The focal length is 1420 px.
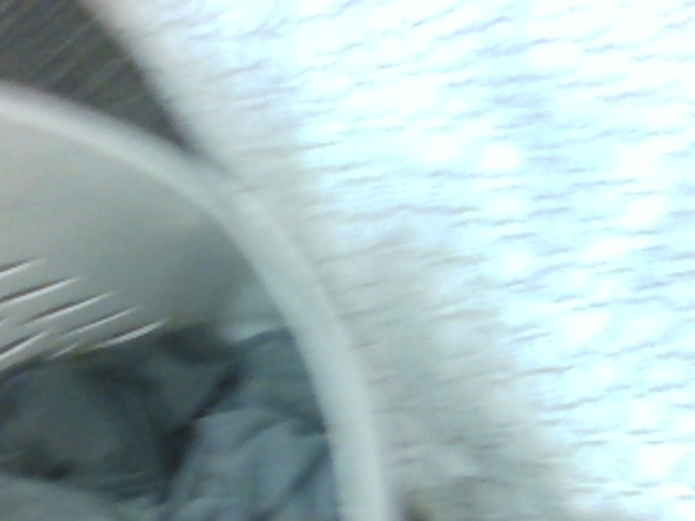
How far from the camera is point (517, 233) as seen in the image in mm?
521

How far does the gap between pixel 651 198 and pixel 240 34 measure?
0.175 m

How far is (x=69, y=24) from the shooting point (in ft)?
3.712

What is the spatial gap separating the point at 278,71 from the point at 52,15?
2.033 feet

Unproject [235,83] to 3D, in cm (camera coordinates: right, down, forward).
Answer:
(-4.4, -7.0, 56.7)

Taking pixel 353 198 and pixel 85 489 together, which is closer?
pixel 353 198

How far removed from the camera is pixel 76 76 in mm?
1129

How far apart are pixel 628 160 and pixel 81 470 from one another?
477 millimetres

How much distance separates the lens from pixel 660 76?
20.30 inches

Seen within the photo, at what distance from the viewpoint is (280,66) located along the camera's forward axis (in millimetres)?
558

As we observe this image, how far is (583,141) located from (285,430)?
1.357 ft

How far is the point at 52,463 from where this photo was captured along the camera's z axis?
871 mm

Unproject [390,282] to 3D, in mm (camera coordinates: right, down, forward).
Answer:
(17, 9, 543)

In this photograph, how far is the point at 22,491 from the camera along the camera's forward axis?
856 mm

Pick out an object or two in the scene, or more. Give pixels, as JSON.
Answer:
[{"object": "basket wall", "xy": [308, 357]}]

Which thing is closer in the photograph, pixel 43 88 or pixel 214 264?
pixel 214 264

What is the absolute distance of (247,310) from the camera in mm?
933
